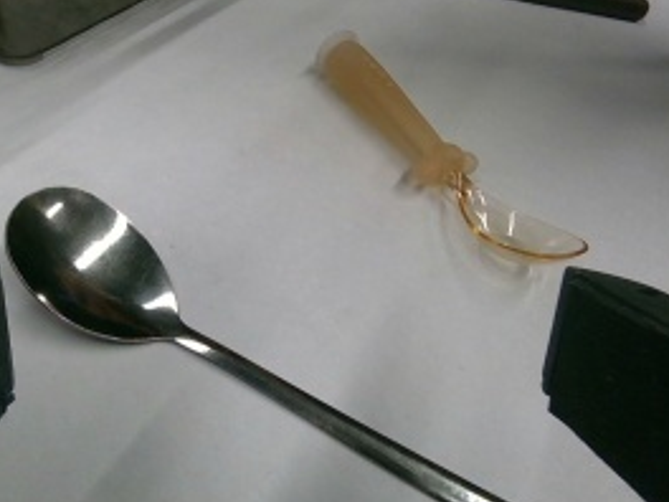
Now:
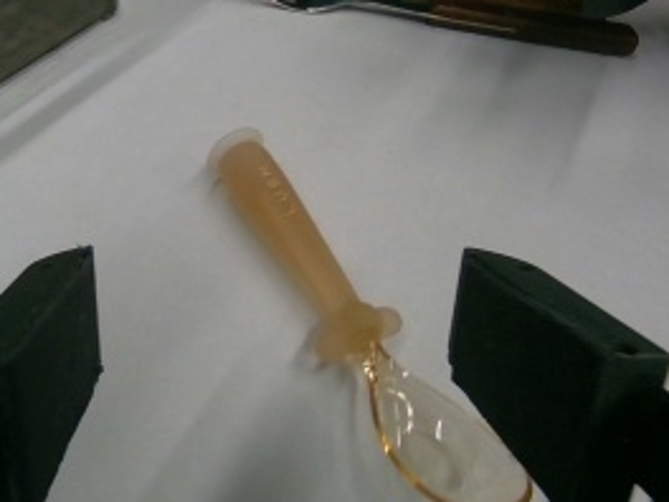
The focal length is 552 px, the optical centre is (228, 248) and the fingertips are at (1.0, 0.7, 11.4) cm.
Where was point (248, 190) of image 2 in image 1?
[350, 75]
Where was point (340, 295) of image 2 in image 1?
[429, 139]
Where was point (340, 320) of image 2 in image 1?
[432, 154]
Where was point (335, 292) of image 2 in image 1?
[425, 137]
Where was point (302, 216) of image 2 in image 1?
[396, 89]
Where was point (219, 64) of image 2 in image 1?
[307, 4]
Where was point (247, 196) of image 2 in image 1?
[349, 80]
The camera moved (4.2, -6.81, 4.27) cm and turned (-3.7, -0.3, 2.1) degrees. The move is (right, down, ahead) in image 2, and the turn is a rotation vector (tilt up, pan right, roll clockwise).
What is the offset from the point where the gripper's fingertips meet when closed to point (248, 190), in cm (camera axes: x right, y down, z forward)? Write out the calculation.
Same point in image 1: (350, 75)
Lens distortion: small
With the camera's turn undone = (350, 75) rotated by (3.7, 0.3, -2.1) degrees = (349, 30)
Shift in y = 30 - 190 = -160 px
Pixels from centre = 30 - 248 = -218 px
Depth = (focal length · move down - pixels from centre · move ahead) / shift = (552 · (-6.81) - (-218) · 4.27) / (-160) = (-3759.12 - (-930.86)) / (-160) = -2828.26 / (-160) = 17.7 cm
Right of the camera = (x - centre x) · depth / focal length = (248 - 228) · 17.7 / 552 = 0.6 cm
Down from the camera = (y - centre y) · depth / focal length = (190 - 248) · 17.7 / 552 = -1.9 cm
Offset = (right, down, depth) - fingertips = (0.6, -1.9, 17.7) - (1.0, 0.7, 11.4) = (-0.4, -2.6, 6.3) cm
Between the fingers? no
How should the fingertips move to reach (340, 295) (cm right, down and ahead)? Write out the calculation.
Same point in image 1: (429, 139)
Lens distortion: small
With the camera's turn undone = (429, 139) rotated by (3.7, 0.3, -2.1) degrees = (431, 94)
Shift in y = 94 - 295 = -201 px
Pixels from centre = 94 - 248 = -154 px
Depth = (focal length · move down - pixels from centre · move ahead) / shift = (552 · (-6.81) - (-154) · 4.27) / (-201) = (-3759.12 - (-657.58)) / (-201) = -3101.54 / (-201) = 15.4 cm
Right of the camera = (x - centre x) · depth / focal length = (340 - 228) · 15.4 / 552 = 3.1 cm
Down from the camera = (y - centre y) · depth / focal length = (295 - 248) · 15.4 / 552 = 1.3 cm
Offset = (right, down, depth) - fingertips = (3.1, 1.3, 15.4) - (1.0, 0.7, 11.4) = (2.1, 0.6, 4.0) cm
Between the fingers? no
